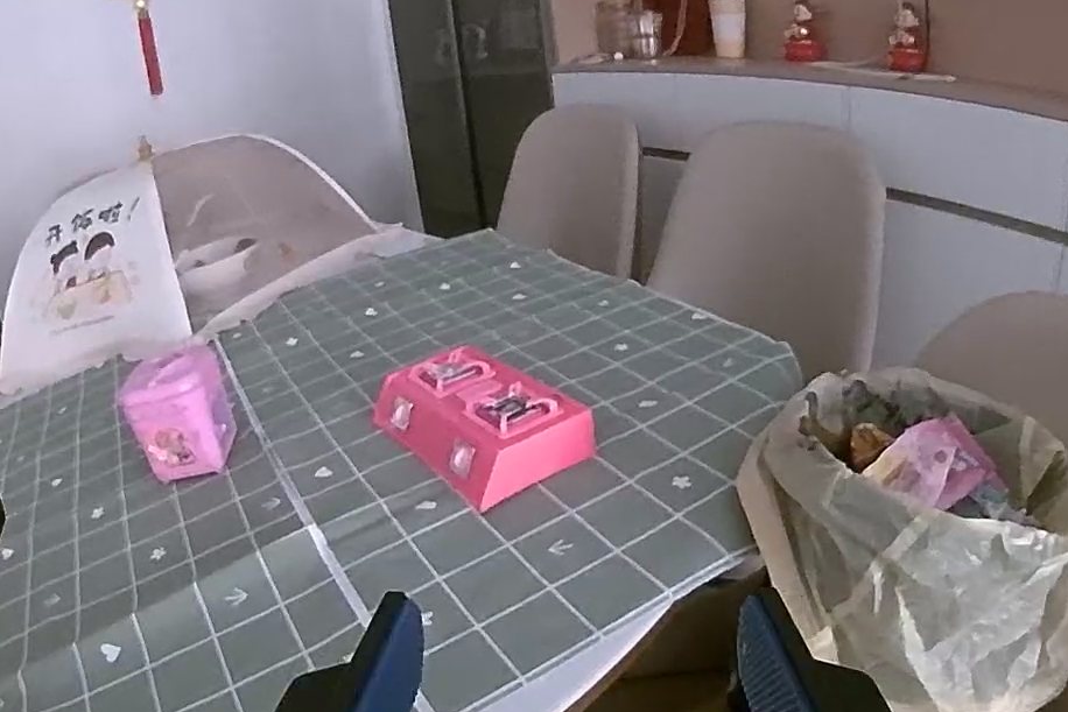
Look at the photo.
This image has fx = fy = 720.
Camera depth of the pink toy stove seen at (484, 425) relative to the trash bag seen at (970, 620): farther.
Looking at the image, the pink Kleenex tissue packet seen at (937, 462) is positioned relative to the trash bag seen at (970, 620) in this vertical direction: up.
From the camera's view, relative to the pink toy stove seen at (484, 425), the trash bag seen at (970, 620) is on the right.
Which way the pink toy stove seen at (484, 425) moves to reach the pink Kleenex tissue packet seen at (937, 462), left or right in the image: right.
